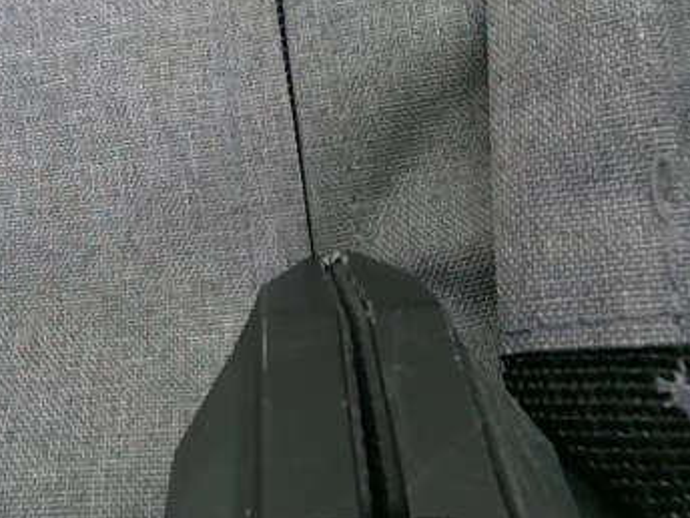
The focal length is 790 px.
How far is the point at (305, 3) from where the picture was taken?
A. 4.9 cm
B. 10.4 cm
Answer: B. 10.4 cm
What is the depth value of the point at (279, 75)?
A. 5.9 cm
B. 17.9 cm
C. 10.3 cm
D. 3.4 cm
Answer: C. 10.3 cm
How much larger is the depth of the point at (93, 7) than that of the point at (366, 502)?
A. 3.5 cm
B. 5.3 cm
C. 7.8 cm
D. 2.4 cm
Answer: B. 5.3 cm
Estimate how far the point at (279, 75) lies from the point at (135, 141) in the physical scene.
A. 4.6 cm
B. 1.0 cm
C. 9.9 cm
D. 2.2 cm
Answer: D. 2.2 cm
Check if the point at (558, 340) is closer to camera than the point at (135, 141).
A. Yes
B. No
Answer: A. Yes
